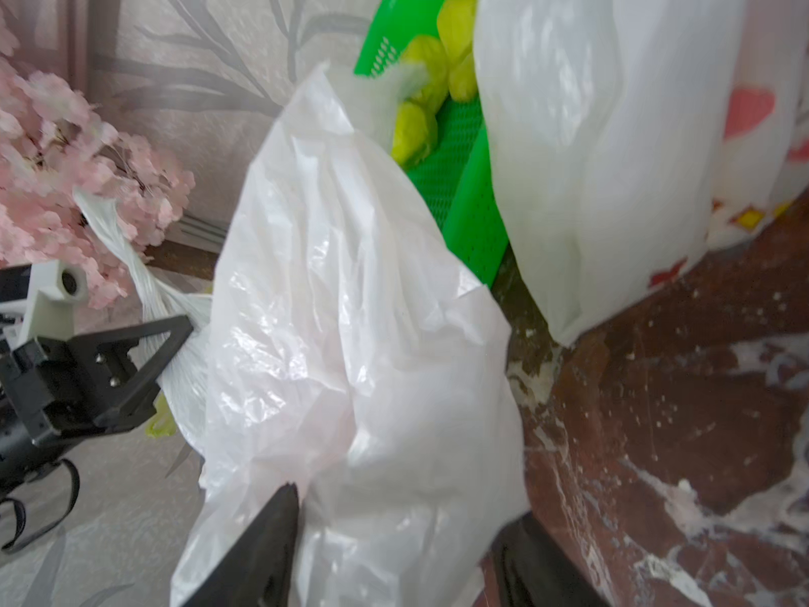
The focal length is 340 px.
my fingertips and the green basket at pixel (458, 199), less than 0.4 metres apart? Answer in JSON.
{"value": true}
